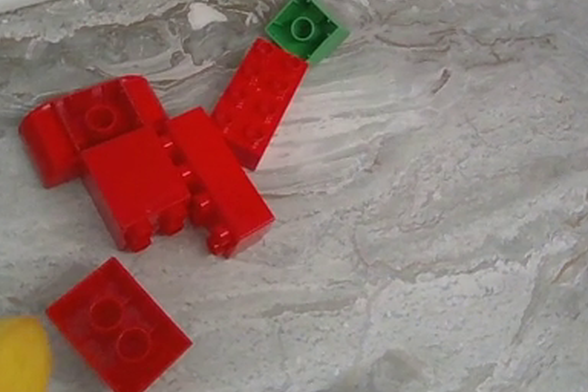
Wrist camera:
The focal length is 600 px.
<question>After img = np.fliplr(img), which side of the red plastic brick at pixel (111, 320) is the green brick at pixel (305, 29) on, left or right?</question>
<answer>left</answer>
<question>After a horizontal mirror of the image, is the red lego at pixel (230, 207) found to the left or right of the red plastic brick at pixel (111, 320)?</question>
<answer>left</answer>
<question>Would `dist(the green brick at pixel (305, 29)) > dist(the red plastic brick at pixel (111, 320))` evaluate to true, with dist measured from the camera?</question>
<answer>yes</answer>
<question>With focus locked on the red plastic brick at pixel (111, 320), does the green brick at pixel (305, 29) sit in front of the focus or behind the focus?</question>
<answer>behind the focus</answer>
